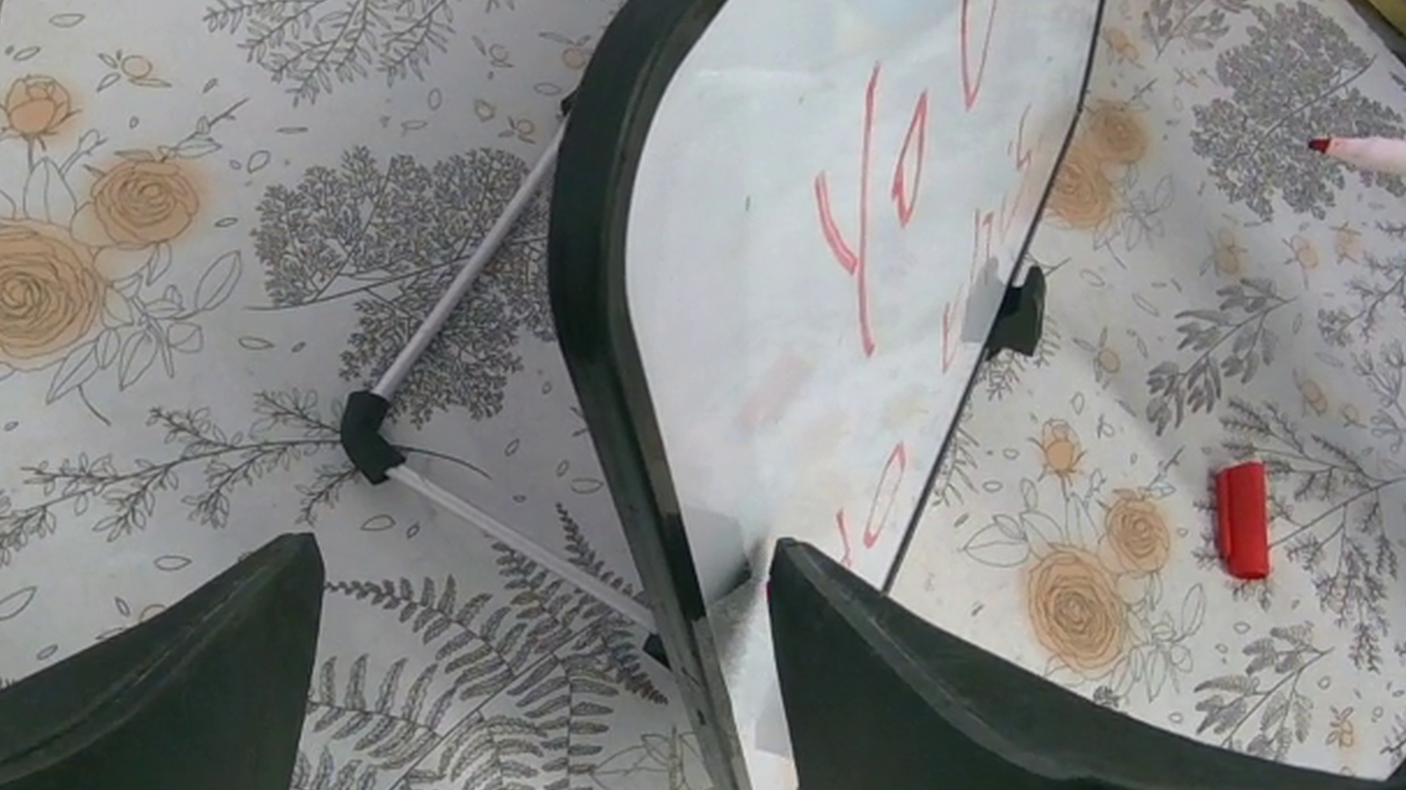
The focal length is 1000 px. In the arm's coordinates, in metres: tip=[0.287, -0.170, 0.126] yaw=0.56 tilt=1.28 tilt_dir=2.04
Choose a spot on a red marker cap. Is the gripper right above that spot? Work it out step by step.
Red marker cap: pixel (1242, 480)
Where the gripper would land: (548, 560)
Gap right in the image ~ 0.282 m
Gap up in the image ~ 0.078 m
Image right, in the arm's axes = (cos(yaw), sin(yaw)) = (cos(0.56), sin(0.56)) = (0.847, 0.531)
Image up, in the arm's axes = (-sin(yaw), cos(yaw)) = (-0.531, 0.847)
Move = gap right * image right + gap up * image up = 0.282 * (0.847, 0.531) + 0.078 * (-0.531, 0.847) = (0.197, 0.216) m
Goal = tip + move = (0.287, -0.170) + (0.197, 0.216) = (0.484, 0.046) m
Length of the move = sqrt(0.197**2 + 0.216**2) = 0.292 m
Lined up (within 0.02 m)? 0.292 >= 0.02, so no
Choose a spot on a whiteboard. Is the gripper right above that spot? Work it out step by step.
Whiteboard: pixel (862, 121)
Where the gripper would land: (548, 560)
Gap right in the image ~ 0.030 m
Gap up in the image ~ 0.051 m
Image right, in the arm's axes = (cos(yaw), sin(yaw)) = (cos(0.56), sin(0.56)) = (0.847, 0.531)
Image up, in the arm's axes = (-sin(yaw), cos(yaw)) = (-0.531, 0.847)
Move = gap right * image right + gap up * image up = 0.030 * (0.847, 0.531) + 0.051 * (-0.531, 0.847) = (-0.002, 0.059) m
Goal = tip + move = (0.287, -0.170) + (-0.002, 0.059) = (0.285, -0.111) m
Length of the move = sqrt((-0.002)**2 + 0.059**2) = 0.059 m
Lined up (within 0.02 m)? 0.059 >= 0.02, so no
